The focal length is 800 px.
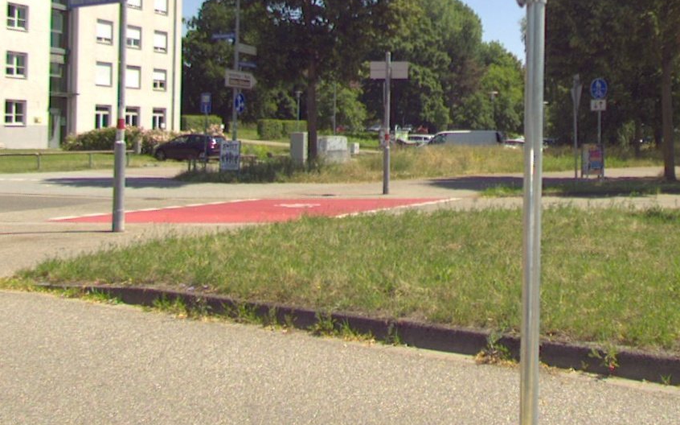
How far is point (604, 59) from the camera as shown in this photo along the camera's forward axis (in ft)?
73.0

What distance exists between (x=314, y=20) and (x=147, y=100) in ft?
112

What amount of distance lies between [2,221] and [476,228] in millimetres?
7718

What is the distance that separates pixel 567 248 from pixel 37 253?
20.2 ft

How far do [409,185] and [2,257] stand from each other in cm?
1513

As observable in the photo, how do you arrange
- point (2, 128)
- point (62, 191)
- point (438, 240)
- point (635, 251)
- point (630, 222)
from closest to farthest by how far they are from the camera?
point (635, 251) → point (438, 240) → point (630, 222) → point (62, 191) → point (2, 128)

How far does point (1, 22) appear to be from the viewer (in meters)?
45.9

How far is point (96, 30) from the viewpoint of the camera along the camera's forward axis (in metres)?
52.7

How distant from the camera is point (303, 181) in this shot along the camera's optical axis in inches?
940

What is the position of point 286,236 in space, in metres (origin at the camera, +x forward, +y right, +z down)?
(10.00, -0.64, 0.26)

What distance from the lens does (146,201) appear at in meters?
18.8

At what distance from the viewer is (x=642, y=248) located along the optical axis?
896 cm

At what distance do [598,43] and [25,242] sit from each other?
17109 mm

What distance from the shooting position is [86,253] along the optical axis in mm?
9909

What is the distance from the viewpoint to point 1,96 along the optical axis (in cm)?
4642

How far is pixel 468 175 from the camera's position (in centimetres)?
2760

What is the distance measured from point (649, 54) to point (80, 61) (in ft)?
124

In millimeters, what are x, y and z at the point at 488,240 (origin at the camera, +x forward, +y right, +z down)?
(9868, 1828, 324)

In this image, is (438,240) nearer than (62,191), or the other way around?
(438,240)

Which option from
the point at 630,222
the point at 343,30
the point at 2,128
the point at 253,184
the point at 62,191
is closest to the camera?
the point at 630,222

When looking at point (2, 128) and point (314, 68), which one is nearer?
point (314, 68)

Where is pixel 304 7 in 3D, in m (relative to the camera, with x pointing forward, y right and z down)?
(25.76, -1.17, -6.47)

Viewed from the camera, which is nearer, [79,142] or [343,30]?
[343,30]
